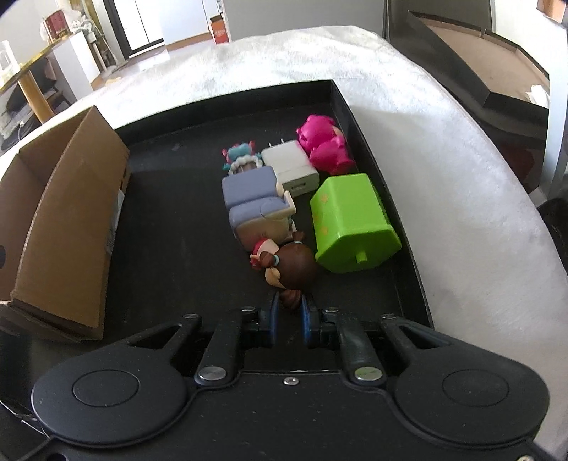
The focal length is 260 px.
The doll at (289, 264) or point (138, 167), farther from camera?

point (138, 167)

What is the depth value of point (338, 318) (centimeters)? Number only.

9.1

What's the distance between the doll at (289, 264) and the green block at (350, 220) (centimeters)? Number only.

4.5

Give me the range from the camera to the green block at (350, 220). Report lengths in centimeters. Number only.

14.4

How far does point (338, 318) sit from point (203, 292) (centimeters)? Number only.

11.8

Looking at this photo, what's the depth of point (208, 43) (centimeters)? Number only.

181.7

Which of these is closer to the viewer: point (441, 153) or point (203, 292)?

point (203, 292)

Compare point (475, 226) with point (306, 427): which one is closer to the camera?

point (306, 427)

